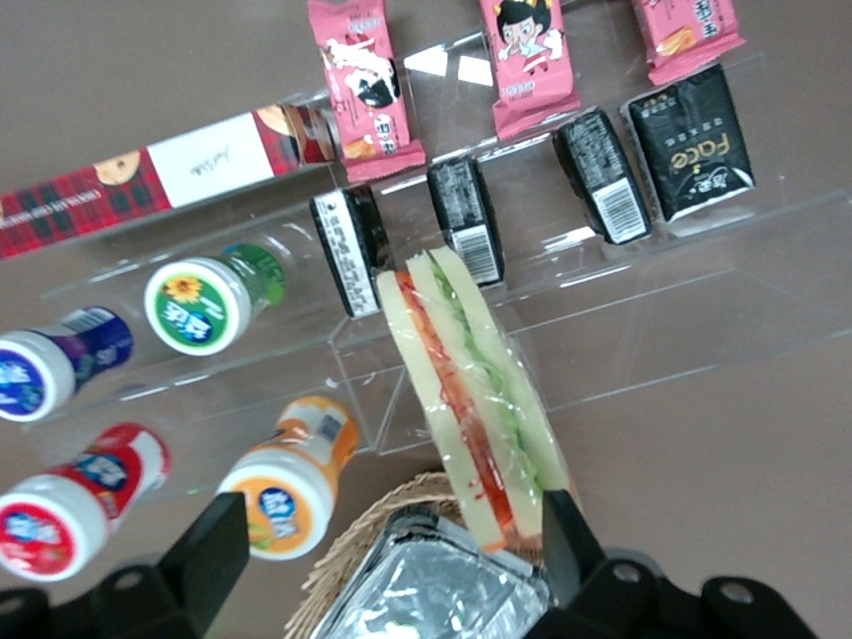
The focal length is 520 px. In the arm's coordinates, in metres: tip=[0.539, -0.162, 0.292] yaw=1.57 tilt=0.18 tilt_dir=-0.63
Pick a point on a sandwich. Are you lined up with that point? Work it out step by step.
Sandwich: pixel (473, 398)
Going straight down, the gripper lands at: (432, 382)
Offset right in the image ≈ 0.020 m
Offset up in the image ≈ -0.005 m
Image right, in the arm's axes = (cos(yaw), sin(yaw)) = (cos(1.57), sin(1.57)) = (0.001, 1.000)
Image up, in the arm's axes = (-sin(yaw), cos(yaw)) = (-1.000, 0.001)
Move = offset right * image right + offset up * image up = 0.020 * (0.001, 1.000) + (-0.005) * (-1.000, 0.001) = (0.005, 0.020) m
New position = tip + move = (0.539, -0.162) + (0.005, 0.020) = (0.544, -0.142) m
Length of the move = sqrt(0.005^2 + 0.020^2) = 0.021 m
Lined up (within 0.02 m)? 0.021 >= 0.02, so no
